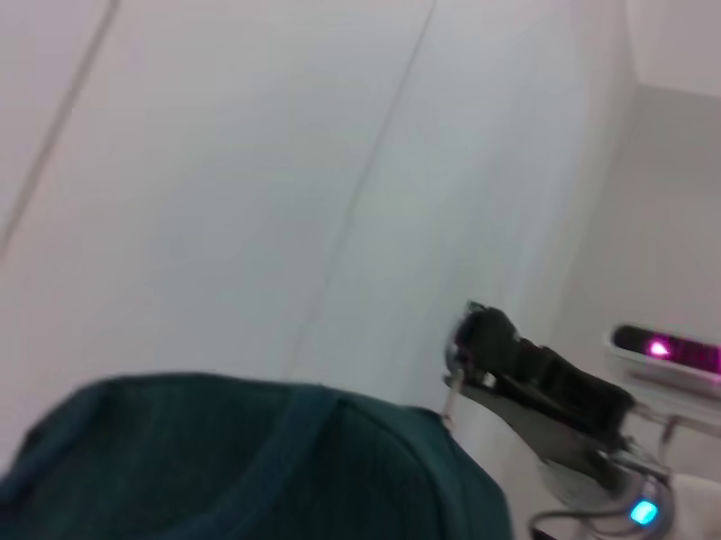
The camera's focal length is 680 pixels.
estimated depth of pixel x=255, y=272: 0.647 m
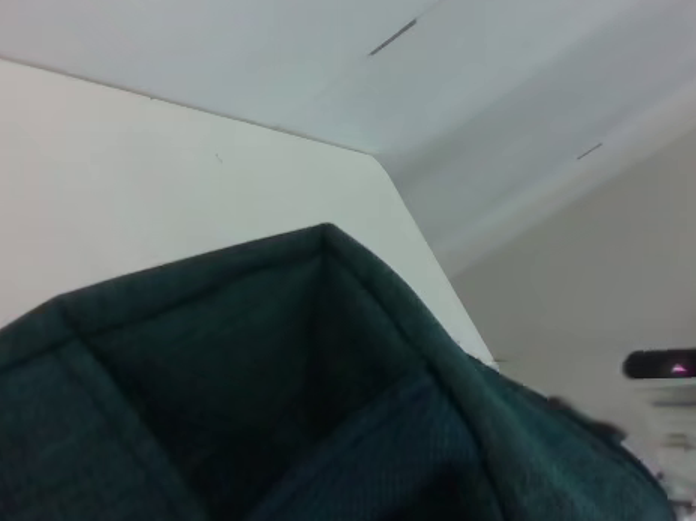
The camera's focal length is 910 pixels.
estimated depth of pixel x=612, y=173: 1.469 m
